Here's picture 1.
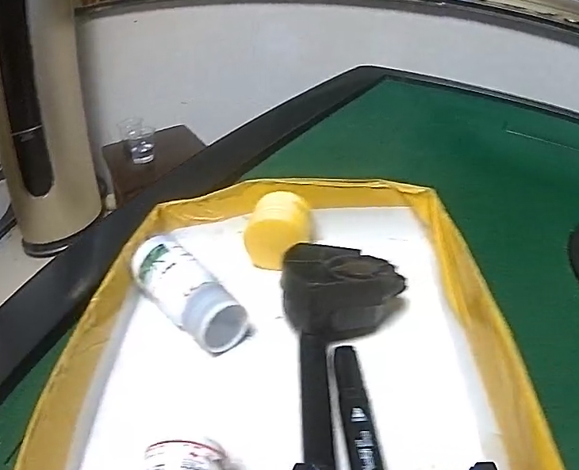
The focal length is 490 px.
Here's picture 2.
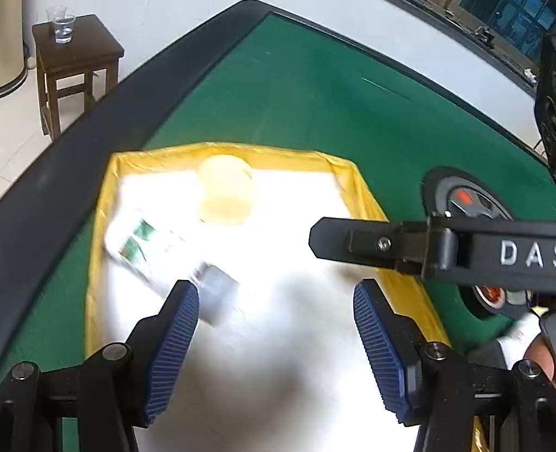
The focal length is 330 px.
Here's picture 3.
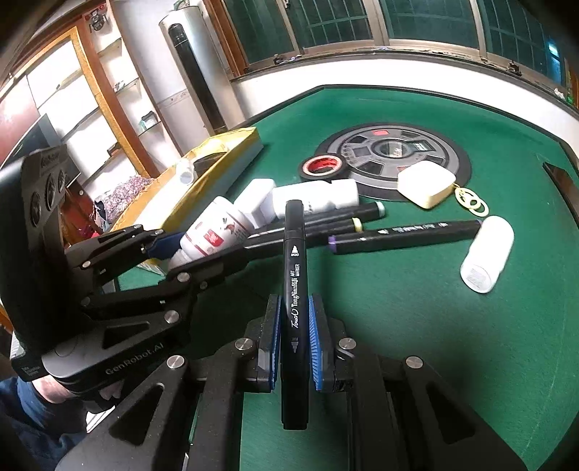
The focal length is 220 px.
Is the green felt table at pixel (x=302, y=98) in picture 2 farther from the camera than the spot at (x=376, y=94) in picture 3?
No

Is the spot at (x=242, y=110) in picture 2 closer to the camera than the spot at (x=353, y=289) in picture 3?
No

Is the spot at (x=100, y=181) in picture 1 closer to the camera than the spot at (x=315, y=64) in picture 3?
No

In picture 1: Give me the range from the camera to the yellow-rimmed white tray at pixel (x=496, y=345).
Around 18.5cm

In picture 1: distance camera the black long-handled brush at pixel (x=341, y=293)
Around 22.9cm

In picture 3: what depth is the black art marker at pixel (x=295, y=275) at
Around 12.5cm

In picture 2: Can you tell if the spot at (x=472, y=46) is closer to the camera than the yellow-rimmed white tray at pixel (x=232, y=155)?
No

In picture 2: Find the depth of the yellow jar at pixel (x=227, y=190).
Around 21.2cm

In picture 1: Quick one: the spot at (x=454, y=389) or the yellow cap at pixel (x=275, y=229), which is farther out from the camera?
The yellow cap at pixel (x=275, y=229)

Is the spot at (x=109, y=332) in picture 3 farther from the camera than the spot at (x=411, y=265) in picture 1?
No

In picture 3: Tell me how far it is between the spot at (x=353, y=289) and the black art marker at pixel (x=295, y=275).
Around 5.9cm

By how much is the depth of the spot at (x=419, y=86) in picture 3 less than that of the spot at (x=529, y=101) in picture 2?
31.0cm

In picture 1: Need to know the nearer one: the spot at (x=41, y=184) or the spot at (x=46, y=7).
The spot at (x=46, y=7)

